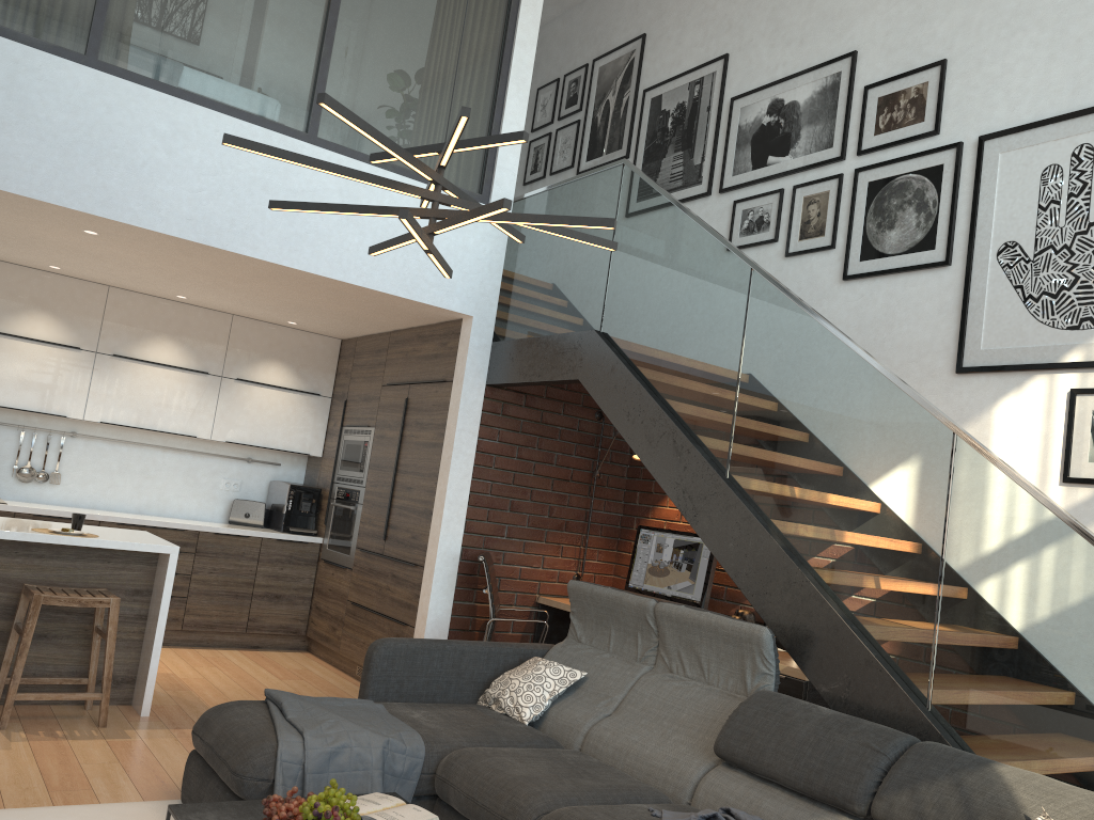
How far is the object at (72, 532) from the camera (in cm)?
464.4
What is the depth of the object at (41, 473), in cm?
655.8
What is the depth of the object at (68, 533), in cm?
467.7
